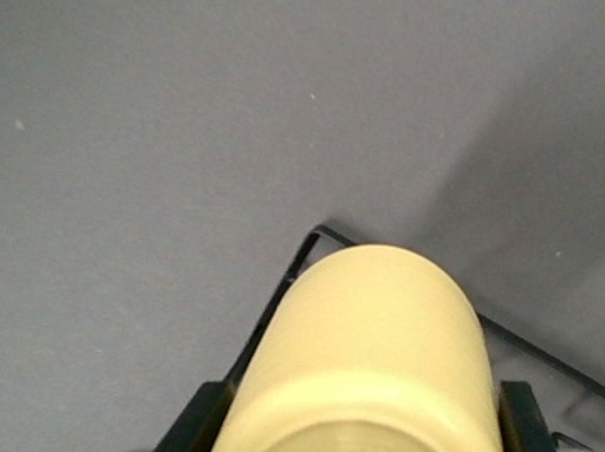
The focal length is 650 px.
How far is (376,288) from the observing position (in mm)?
167

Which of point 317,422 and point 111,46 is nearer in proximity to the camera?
point 317,422

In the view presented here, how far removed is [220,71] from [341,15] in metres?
0.060

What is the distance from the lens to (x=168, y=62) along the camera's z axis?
300 mm

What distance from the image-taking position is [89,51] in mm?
305

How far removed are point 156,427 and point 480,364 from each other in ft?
0.721

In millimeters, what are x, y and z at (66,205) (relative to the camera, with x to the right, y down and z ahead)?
(-109, -10, 320)

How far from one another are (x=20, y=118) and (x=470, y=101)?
0.676 ft

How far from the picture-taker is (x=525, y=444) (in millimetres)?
123

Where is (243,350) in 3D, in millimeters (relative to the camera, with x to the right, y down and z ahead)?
(-26, 58, 315)

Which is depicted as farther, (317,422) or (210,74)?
(210,74)

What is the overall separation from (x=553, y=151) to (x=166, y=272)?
0.187m

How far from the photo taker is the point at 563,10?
0.872 ft

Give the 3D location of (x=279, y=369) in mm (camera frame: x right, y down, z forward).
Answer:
(-4, 29, 137)

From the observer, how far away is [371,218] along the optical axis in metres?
0.296

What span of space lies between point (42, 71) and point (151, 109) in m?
0.053

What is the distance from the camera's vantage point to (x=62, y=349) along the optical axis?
13.08 inches

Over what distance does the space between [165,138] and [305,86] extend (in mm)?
69

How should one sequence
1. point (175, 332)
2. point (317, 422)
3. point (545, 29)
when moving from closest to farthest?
1. point (317, 422)
2. point (545, 29)
3. point (175, 332)

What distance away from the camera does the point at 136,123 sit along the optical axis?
30.7 centimetres

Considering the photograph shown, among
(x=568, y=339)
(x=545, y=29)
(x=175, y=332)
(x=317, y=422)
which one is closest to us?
(x=317, y=422)

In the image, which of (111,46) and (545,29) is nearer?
(545,29)

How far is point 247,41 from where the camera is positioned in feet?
0.959
